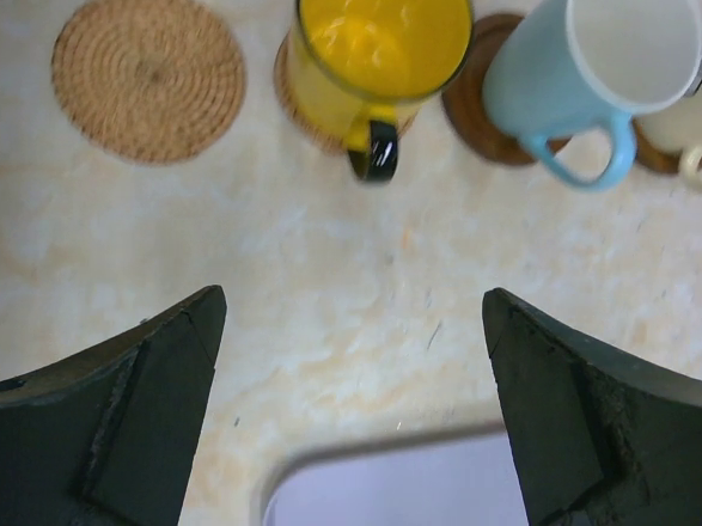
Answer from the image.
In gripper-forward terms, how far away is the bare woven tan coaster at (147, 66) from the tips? 174 mm ahead.
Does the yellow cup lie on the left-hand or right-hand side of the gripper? right
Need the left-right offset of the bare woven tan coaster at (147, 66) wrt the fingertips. 124 mm to the left, approximately.
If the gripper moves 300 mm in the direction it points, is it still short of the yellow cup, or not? no
